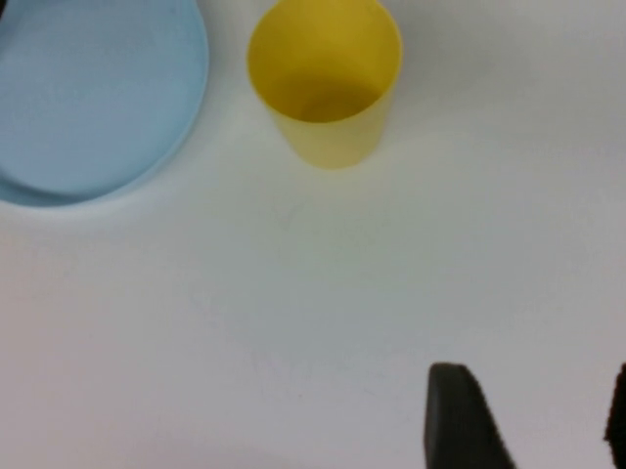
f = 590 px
* **depth of the cup at pixel (325, 83) (inches):** 15
* **viewer distance to the point at (453, 187) (inches):** 15
* **estimated 3D distance, the point at (87, 447) to the plate at pixel (87, 98) (inches):** 9
* **range to the plate at pixel (87, 98) (inches):** 16
* **the point at (87, 447) depth value (inches):** 14
* **direct distance the cup at pixel (325, 83)–the point at (28, 195) (inches):** 8
